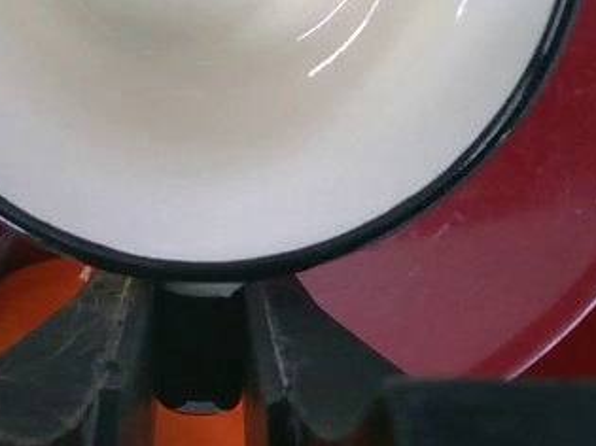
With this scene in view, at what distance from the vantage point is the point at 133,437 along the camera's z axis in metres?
0.10

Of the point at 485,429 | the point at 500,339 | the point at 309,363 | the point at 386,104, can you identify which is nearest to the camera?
the point at 485,429

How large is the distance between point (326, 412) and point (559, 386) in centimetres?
4.1

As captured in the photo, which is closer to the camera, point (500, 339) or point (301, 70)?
point (301, 70)

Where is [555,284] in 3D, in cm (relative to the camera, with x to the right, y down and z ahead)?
(6.7, 1.6, 22.3)

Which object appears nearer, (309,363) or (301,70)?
(309,363)

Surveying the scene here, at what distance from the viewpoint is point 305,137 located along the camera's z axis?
0.11 m

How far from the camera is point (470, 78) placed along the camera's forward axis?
0.10 m

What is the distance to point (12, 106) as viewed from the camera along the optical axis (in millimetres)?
103

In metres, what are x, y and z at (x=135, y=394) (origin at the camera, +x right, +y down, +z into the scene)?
(-0.020, 0.021, 0.100)

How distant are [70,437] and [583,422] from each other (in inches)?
1.57

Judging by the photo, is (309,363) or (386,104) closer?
(309,363)

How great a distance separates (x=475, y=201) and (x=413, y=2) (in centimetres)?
10.5

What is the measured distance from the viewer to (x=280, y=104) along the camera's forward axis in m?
0.12

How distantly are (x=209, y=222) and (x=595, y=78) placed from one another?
0.425 feet

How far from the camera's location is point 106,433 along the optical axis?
79 millimetres

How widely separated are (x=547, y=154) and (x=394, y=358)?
0.227 feet

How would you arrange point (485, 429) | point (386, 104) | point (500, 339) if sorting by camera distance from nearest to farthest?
point (485, 429) → point (386, 104) → point (500, 339)

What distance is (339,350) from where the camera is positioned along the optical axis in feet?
0.31

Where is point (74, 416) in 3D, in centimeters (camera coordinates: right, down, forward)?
(-1.9, 1.7, 7.1)

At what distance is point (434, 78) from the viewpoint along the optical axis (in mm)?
108

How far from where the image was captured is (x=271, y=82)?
0.12 m

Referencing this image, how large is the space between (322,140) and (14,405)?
0.05 m
